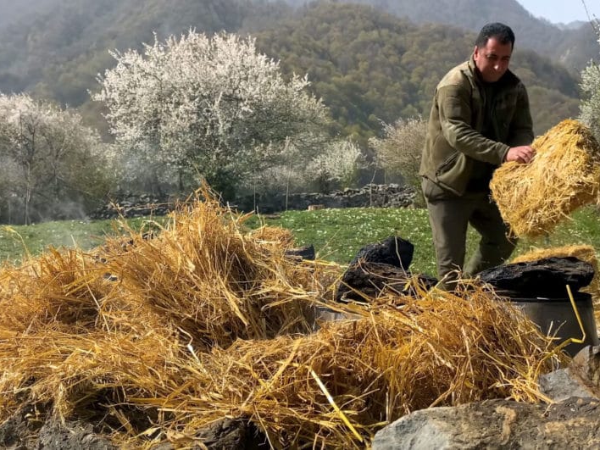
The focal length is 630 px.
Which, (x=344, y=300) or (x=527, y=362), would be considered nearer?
(x=527, y=362)

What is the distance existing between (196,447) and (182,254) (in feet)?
3.07

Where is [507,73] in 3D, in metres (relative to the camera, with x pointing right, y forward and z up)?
(1.48, 4.41, 1.08)

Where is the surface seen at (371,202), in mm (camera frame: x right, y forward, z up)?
(3984, 34893, 1223)

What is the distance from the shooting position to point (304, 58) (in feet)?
261

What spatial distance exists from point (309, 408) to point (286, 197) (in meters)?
36.8

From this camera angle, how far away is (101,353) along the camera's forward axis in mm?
2436

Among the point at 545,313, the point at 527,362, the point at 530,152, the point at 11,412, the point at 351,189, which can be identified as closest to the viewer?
the point at 527,362

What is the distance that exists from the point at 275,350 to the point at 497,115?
118 inches

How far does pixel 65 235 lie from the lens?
39.6ft

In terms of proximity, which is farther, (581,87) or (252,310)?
(581,87)

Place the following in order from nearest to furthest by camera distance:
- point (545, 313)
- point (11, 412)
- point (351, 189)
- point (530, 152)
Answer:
1. point (11, 412)
2. point (545, 313)
3. point (530, 152)
4. point (351, 189)

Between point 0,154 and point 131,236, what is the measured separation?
1482 inches

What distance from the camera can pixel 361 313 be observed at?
7.63 ft

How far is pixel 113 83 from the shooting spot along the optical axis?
33957mm

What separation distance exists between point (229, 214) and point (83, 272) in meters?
0.75

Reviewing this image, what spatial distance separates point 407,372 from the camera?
81.6 inches

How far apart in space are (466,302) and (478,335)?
0.12 m

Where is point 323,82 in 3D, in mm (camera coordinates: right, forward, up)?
(2845, 76316, 17194)

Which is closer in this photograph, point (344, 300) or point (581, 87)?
point (344, 300)

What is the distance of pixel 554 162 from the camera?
13.8 feet

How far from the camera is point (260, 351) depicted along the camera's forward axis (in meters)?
2.31

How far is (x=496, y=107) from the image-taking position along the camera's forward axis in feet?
14.7
